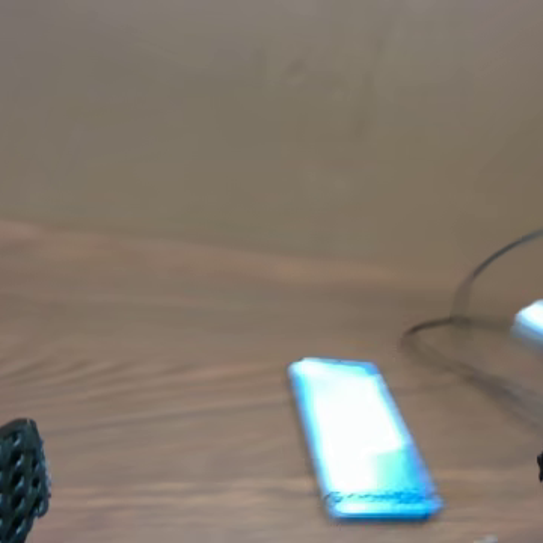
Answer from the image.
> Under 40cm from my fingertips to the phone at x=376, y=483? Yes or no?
Yes.
